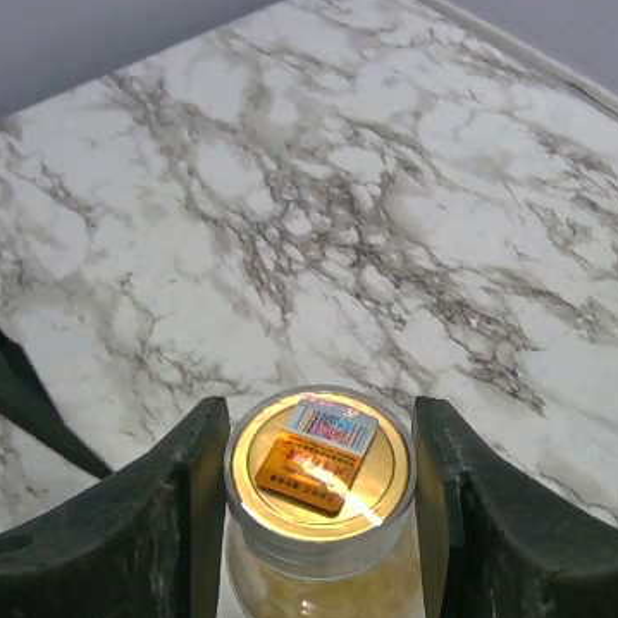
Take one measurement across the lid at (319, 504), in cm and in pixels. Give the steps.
True size: about 3.9 cm
Edge pixels: (319, 388), (319, 577)
Apparent size = 577 - 388 = 189 px
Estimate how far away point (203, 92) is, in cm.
68.0
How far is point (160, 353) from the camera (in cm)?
50.0
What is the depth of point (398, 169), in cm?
62.7
